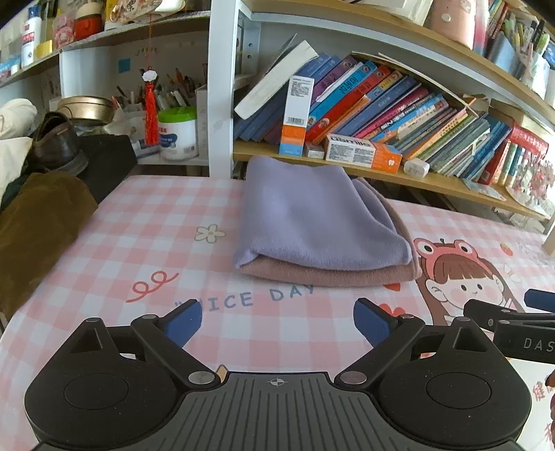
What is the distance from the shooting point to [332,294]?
0.868ft

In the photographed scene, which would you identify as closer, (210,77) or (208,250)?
(208,250)

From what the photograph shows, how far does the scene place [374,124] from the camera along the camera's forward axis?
44.9cm

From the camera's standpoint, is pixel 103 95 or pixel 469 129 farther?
pixel 103 95

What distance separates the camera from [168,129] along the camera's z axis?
1.453 feet

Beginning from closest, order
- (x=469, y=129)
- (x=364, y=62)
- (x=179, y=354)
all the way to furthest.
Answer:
(x=179, y=354) < (x=364, y=62) < (x=469, y=129)

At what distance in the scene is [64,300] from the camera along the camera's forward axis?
0.208 meters

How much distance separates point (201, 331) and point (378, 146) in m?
0.431

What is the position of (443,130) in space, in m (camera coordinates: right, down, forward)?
(0.359, -0.235, 0.445)

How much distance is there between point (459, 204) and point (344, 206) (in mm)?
519

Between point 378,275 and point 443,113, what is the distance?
0.433m

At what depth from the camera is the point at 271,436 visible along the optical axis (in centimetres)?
4.1

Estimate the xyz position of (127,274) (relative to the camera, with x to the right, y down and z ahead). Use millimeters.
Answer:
(-169, 40, 254)

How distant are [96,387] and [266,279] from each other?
230 mm

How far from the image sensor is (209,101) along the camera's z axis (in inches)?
14.19

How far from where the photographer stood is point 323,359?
206 mm

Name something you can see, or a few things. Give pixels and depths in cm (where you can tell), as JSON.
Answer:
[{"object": "pink checked tablecloth", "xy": [139, 243], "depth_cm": 29.4}, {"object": "lilac garment", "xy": [312, 219], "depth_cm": 28.6}, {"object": "brown cloth", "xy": [35, 229]}, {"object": "dusty-pink garment", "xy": [330, 276], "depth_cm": 26.0}]

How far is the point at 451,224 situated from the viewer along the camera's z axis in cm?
41.2
